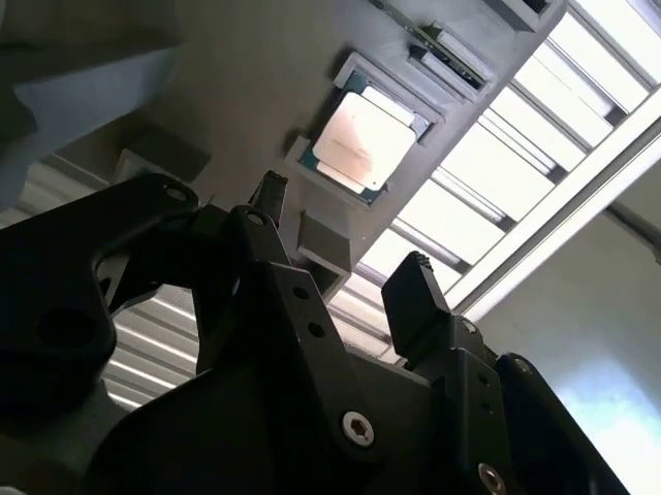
Prompt: Give me the range from the camera to the cpu at (362, 139). Reply in plain English.
Response: The distance from the camera to the cpu at (362, 139) is 204 mm.

Prompt: Could you figure out which of the surface at (499, 325) and the surface at (514, 65) is farther away? Reply in plain English.
Response: As for the surface at (499, 325) and the surface at (514, 65), the farther away is the surface at (499, 325).

Prompt: What's the length of the vector from the cpu at (362, 139) to the surface at (617, 332)? Reply in plain English.
Response: As the crow flies, the cpu at (362, 139) to the surface at (617, 332) is 1631 mm.

Prompt: Give me the depth of the surface at (423, 146). Reply in plain English.
Response: Along the camera's viewing axis, the surface at (423, 146) is 218 mm out.

Prompt: Estimate depth: the surface at (411, 218). Reply in plain English.
Response: From the lens, the surface at (411, 218) is about 252 mm away.

Prompt: What's the depth of the surface at (617, 332) in this frame? Reply in plain English.
Response: From where the picture was taken, the surface at (617, 332) is about 1437 mm away.

